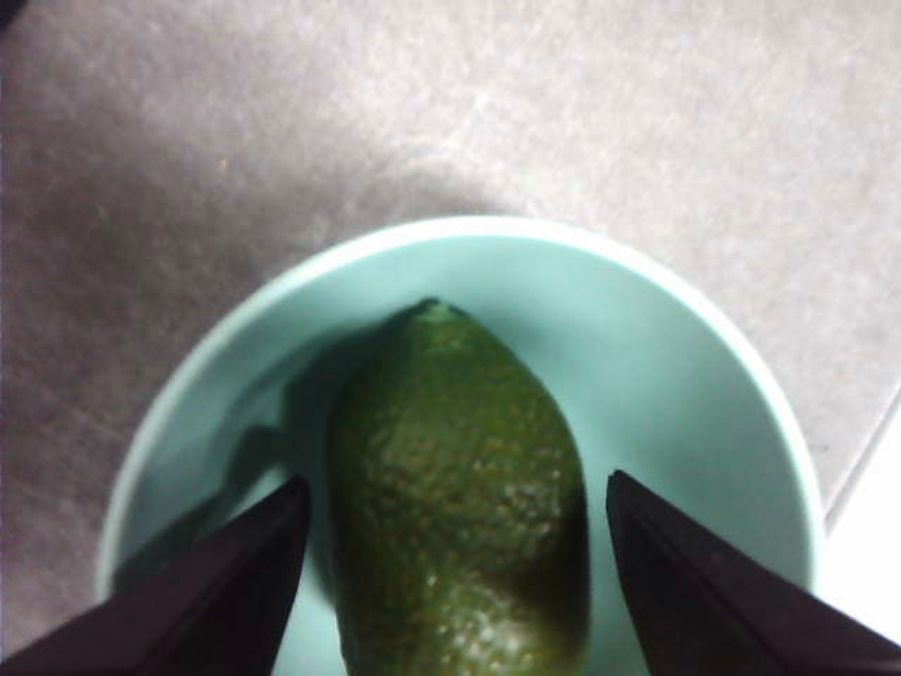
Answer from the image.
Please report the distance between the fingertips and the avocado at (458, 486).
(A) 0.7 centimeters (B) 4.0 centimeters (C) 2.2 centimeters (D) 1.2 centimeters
(C) 2.2 centimeters
